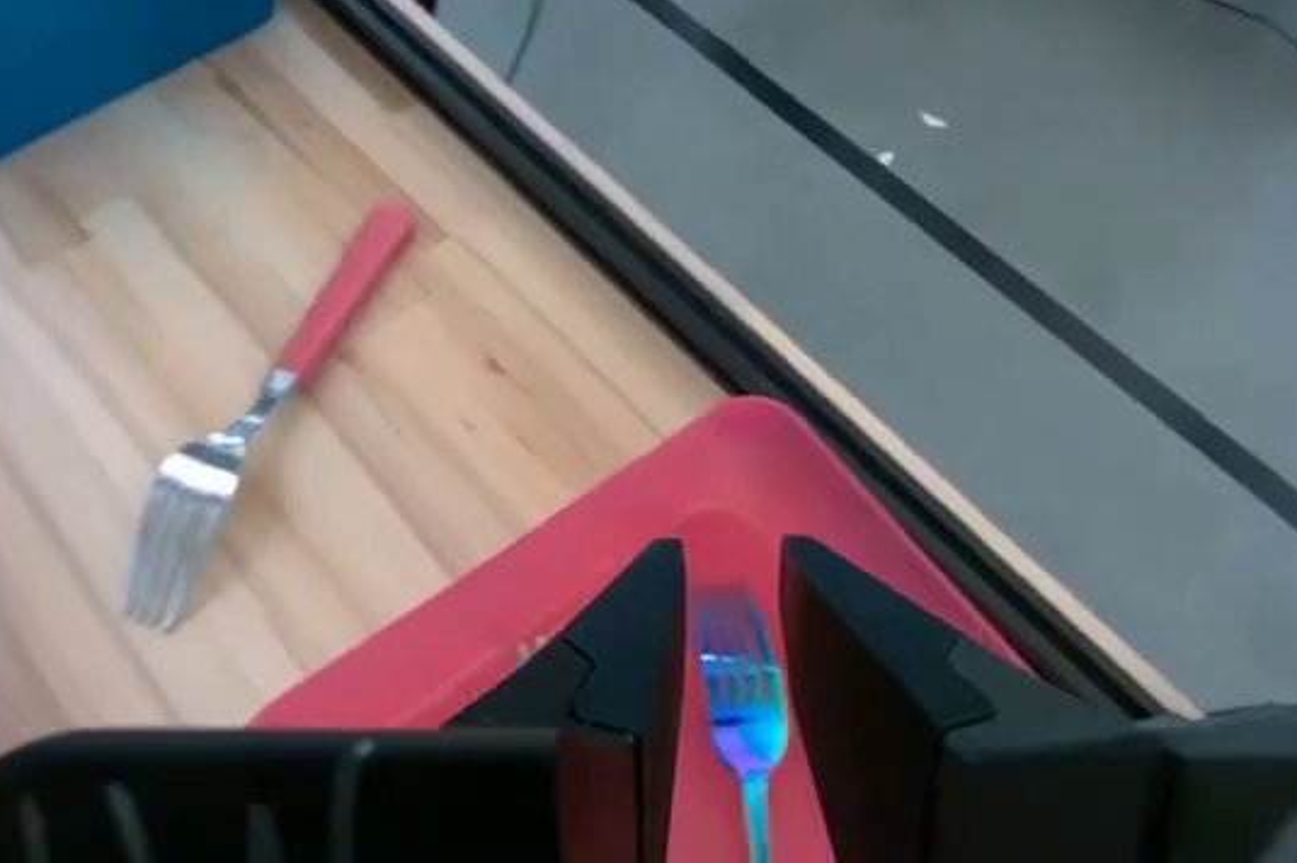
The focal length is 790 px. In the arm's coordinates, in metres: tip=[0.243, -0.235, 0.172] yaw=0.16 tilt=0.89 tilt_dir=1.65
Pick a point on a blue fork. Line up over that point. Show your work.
Blue fork: at (740, 694)
Going straight down, the gripper lands at: (645, 753)
Error right in the image ≈ 0.027 m
Error up in the image ≈ 0.014 m
Image right, in the arm's axes = (cos(yaw), sin(yaw)) = (cos(0.16), sin(0.16)) = (0.987, 0.159)
Image up, in the arm's axes = (-sin(yaw), cos(yaw)) = (-0.159, 0.987)
Move = error right · image right + error up · image up = 0.027 · (0.987, 0.159) + 0.014 · (-0.159, 0.987) = (0.024, 0.018) m
Goal = tip + move = (0.243, -0.235) + (0.024, 0.018) = (0.267, -0.217) m
Distance to move = √(0.024² + 0.018²) = 0.030 m
Lined up to begin with (within 0.02 m)? 0.030 ≥ 0.02, so no
